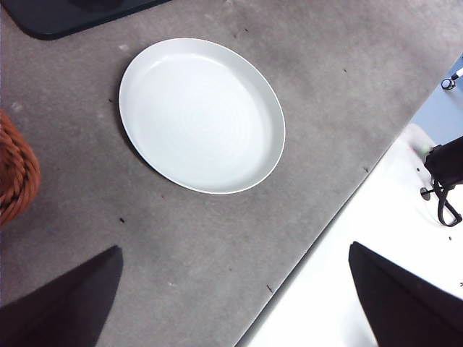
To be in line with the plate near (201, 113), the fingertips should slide 4.0 cm left.
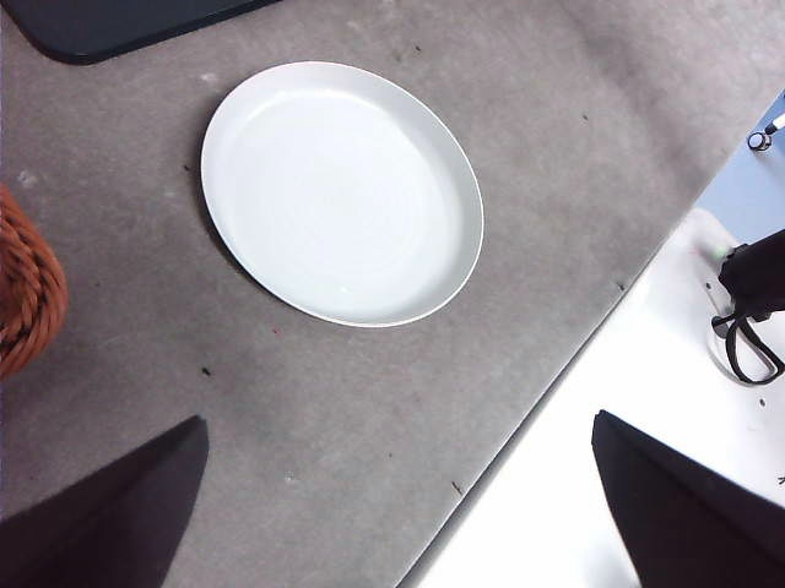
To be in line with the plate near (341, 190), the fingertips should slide 4.0 cm left.
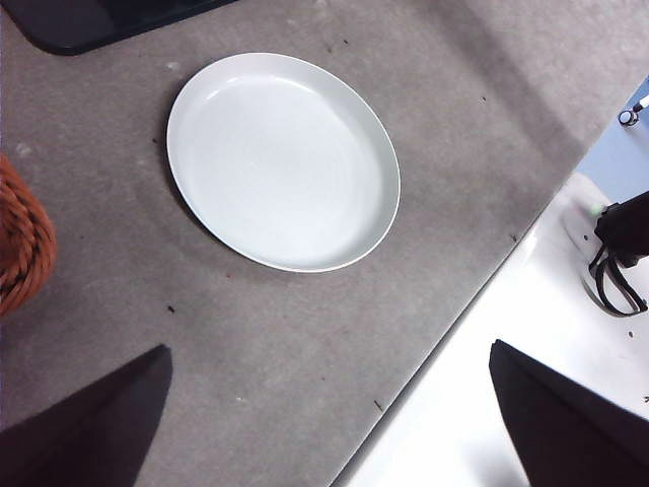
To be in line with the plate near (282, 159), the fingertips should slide 4.0 cm left.
